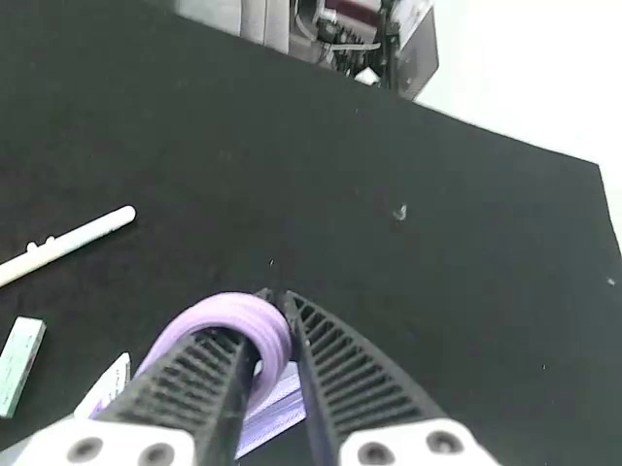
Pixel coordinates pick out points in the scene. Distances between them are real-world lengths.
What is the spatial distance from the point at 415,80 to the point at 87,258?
3.802ft

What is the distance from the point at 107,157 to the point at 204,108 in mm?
109

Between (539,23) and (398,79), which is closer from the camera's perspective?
(539,23)

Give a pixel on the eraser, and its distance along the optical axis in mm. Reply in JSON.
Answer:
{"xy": [17, 354], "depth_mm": 290}

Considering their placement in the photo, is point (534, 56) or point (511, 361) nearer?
point (511, 361)

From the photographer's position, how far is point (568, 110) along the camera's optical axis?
69.2cm

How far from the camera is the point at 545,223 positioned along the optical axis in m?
0.513

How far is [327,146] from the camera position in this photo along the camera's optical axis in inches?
18.33

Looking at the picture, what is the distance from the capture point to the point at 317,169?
0.447 meters

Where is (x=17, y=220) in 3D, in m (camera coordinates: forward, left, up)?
(0.339, 0.221, 0.006)

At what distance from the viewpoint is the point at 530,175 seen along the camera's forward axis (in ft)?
1.785

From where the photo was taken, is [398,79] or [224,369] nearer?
[224,369]

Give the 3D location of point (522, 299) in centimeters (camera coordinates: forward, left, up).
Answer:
(44.8, -22.1, -7.2)

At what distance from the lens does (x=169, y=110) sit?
1.403ft

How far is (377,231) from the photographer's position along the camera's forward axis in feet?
1.423

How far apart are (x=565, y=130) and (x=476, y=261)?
38.0cm

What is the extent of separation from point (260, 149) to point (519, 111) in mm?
589

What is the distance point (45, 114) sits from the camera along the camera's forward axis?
0.388 m
